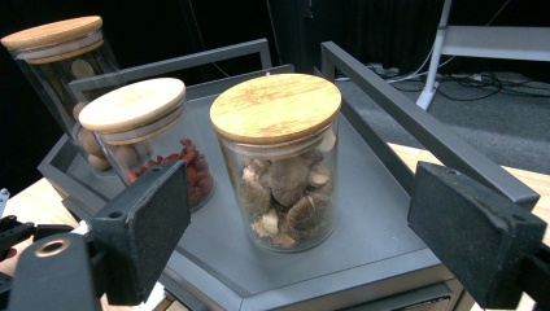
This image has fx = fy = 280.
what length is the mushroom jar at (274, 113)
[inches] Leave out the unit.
4.1
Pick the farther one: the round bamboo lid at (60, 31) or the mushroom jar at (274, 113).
round bamboo lid
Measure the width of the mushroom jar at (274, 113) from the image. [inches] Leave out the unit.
2.3
